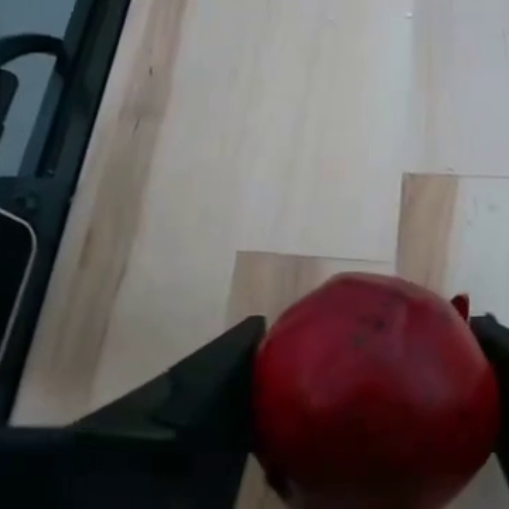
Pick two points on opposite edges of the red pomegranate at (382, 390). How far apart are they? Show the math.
Real size ~ 4.1 cm
Edges: (253, 390), (496, 390)
Size in the image = 496 - 253 = 243 px
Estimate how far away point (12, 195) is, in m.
0.129
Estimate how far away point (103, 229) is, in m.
0.128
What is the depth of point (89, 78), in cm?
14.3
